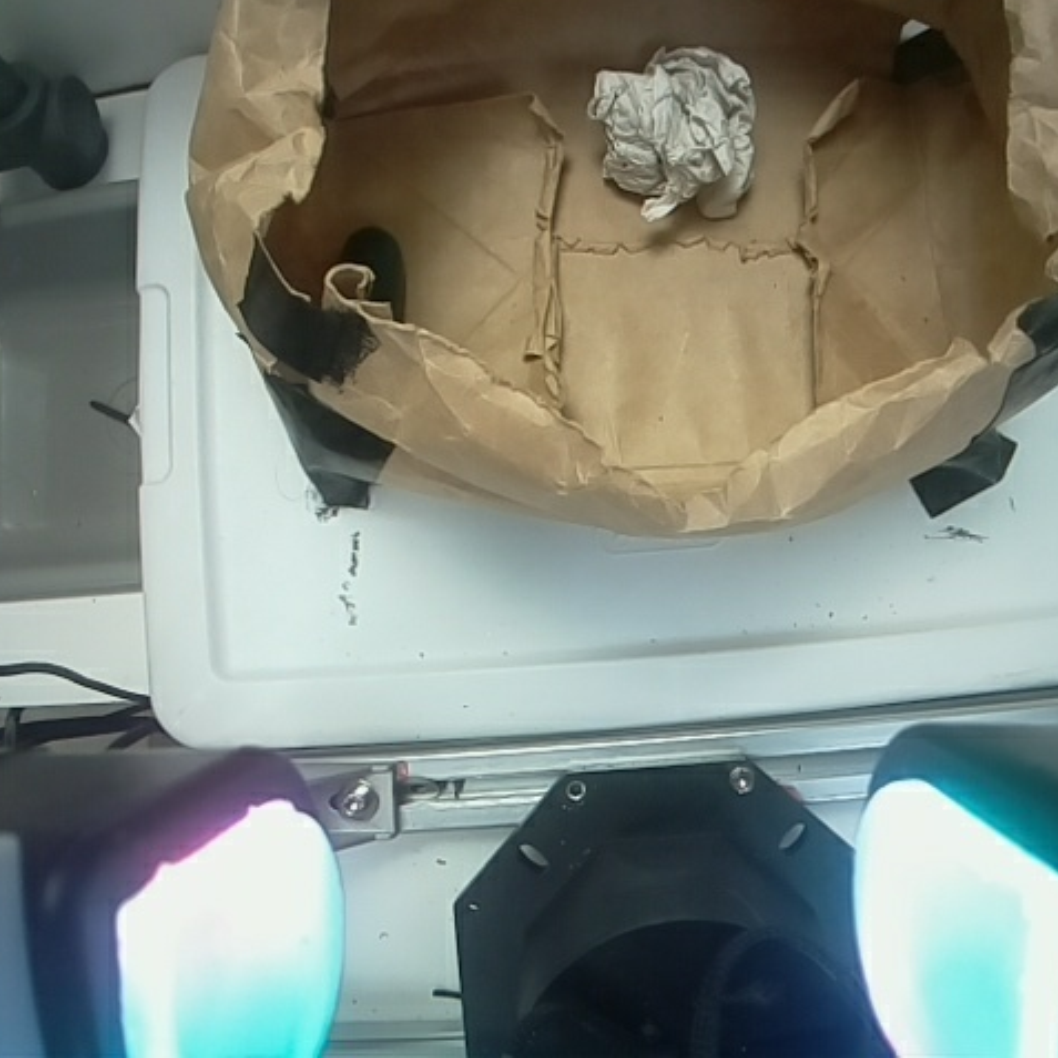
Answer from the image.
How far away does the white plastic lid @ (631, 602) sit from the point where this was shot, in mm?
Around 286 millimetres
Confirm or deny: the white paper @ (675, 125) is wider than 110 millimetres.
No
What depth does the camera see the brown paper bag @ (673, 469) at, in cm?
Around 28.4 centimetres
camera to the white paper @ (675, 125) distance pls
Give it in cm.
Around 26.0 centimetres
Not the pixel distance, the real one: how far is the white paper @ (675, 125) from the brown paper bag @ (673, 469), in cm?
Around 12.6 centimetres
